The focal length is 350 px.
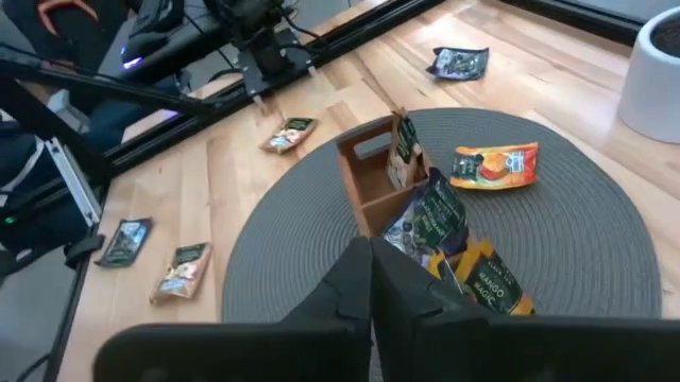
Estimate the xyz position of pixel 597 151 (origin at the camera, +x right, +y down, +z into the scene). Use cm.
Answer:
(23.7, -3.8, 30.9)

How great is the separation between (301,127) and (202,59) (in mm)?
512

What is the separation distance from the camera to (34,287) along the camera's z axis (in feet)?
6.34

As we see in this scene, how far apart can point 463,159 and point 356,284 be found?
308 mm

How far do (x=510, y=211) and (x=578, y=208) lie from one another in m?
0.05

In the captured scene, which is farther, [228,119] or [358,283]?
[228,119]

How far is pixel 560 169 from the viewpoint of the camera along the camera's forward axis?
31.0 centimetres

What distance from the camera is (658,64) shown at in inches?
10.32

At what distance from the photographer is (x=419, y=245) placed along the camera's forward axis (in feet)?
0.88

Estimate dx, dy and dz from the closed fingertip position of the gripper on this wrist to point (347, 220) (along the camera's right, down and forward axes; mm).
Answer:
(1, 9, 251)

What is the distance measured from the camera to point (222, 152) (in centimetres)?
54.2

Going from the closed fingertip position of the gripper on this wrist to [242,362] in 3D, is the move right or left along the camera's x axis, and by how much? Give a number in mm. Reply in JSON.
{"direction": "left", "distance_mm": 20}

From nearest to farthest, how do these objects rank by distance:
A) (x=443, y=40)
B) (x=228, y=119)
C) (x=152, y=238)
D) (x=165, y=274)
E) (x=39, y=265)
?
(x=165, y=274) → (x=152, y=238) → (x=443, y=40) → (x=228, y=119) → (x=39, y=265)

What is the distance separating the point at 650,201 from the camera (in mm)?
266

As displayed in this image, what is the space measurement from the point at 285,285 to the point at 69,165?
45.7cm

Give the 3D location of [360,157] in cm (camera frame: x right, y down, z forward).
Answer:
(2.5, -3.8, 36.0)

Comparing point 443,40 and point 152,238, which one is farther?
point 443,40

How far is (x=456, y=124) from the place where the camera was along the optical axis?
0.39 m

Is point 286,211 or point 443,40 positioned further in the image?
point 443,40

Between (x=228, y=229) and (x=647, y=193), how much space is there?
409mm

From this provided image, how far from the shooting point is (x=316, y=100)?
0.54 m

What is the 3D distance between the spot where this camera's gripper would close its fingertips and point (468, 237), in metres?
0.15

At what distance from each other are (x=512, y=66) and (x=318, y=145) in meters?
0.27

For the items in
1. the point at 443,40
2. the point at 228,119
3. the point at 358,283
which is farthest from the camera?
the point at 228,119

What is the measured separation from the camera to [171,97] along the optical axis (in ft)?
1.87

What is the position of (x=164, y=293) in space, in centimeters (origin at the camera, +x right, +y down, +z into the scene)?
(-18.9, 10.9, 37.4)

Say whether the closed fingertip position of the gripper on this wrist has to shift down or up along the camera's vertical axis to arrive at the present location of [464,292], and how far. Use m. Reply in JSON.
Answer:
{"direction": "down", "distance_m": 0.046}
